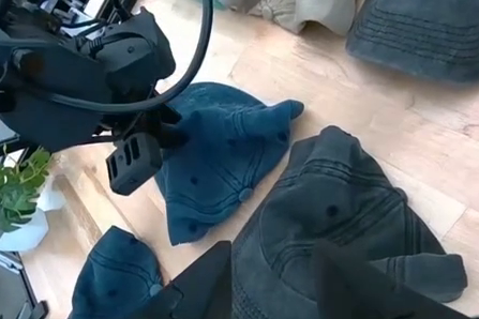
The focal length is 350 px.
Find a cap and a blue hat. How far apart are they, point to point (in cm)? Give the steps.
Cap: pixel (449, 41), depth ≈ 25.9 cm
Blue hat: pixel (211, 172), depth ≈ 38.4 cm
Gap across the image ≈ 20.8 cm
Depth gap = 38.4 - 25.9 = 12.5 cm
Distance = √(gap across the image² + depth gap²) = √(20.8² + 12.5²) = 24.3 cm
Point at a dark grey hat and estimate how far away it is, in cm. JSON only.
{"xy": [334, 202], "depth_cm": 27.5}
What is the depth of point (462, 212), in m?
0.257
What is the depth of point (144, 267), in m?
0.429
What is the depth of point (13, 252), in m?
0.645
